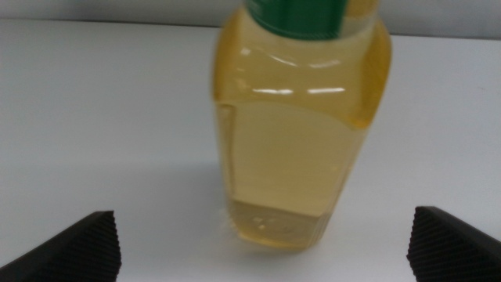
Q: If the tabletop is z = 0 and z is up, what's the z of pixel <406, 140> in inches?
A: 0.0 inches
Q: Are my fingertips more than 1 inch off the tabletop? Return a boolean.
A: true
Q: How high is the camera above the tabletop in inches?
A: 7.6 inches
